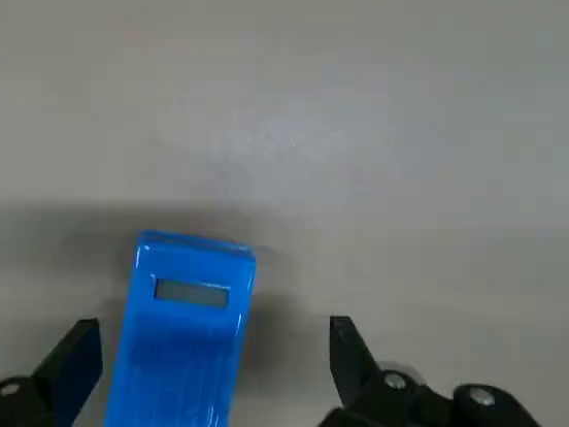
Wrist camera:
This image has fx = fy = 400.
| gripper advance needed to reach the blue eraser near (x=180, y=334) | 0.010 meters |
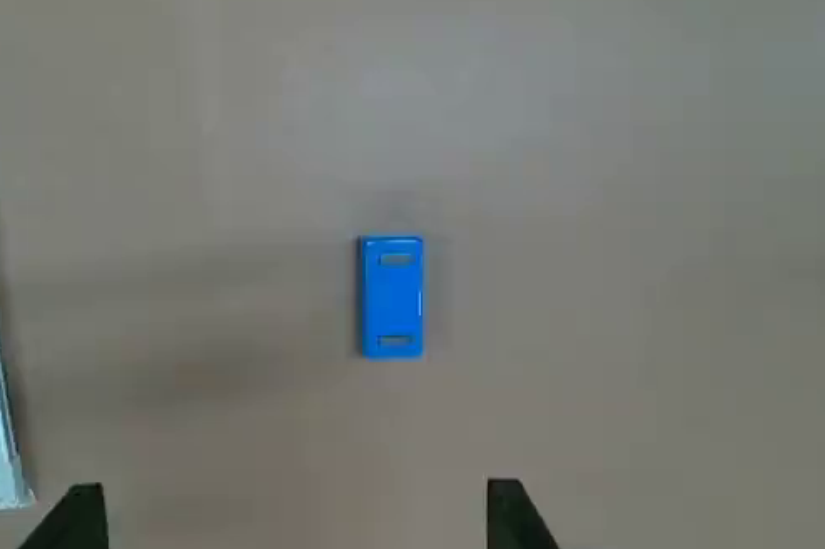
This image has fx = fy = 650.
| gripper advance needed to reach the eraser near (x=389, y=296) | 0.413 meters |
